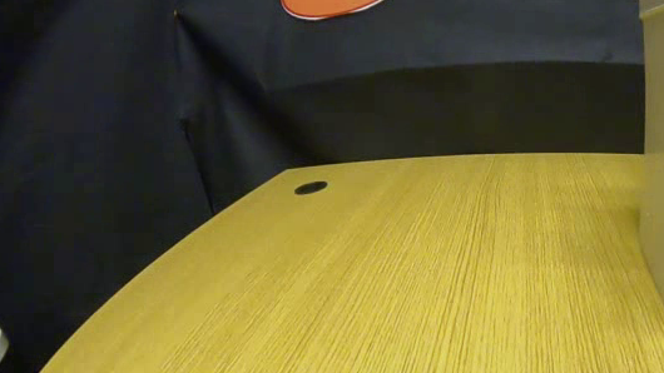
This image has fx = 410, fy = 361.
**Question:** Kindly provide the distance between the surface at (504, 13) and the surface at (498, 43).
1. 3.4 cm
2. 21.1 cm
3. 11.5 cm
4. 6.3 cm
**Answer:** 4

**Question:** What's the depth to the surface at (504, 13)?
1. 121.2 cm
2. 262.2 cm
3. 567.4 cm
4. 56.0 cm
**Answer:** 4

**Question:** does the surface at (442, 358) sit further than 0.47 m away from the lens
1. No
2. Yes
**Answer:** 1

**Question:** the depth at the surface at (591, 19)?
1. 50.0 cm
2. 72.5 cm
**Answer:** 1

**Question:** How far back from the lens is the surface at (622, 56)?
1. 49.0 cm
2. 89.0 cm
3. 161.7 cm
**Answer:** 1

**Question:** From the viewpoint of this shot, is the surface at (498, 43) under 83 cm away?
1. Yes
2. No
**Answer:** 1

